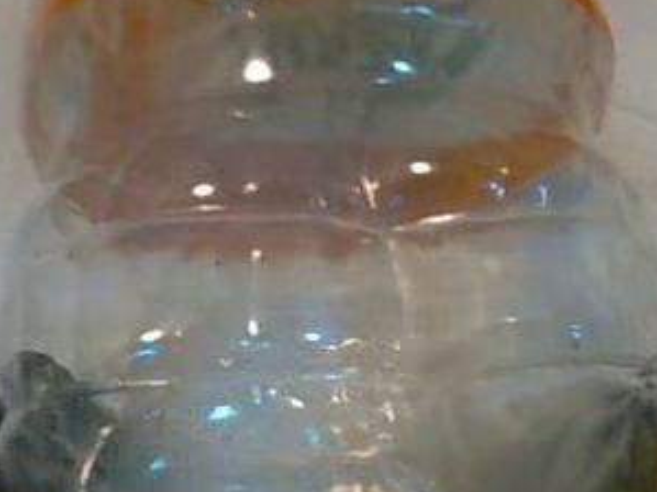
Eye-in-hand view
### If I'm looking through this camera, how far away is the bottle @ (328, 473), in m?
about 0.072 m

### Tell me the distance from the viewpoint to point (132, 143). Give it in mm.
about 84 mm

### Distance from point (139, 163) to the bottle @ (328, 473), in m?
about 0.034 m

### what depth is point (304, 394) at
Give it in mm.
about 74 mm

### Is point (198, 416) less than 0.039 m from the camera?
nope

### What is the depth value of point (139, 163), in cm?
about 8.3 cm

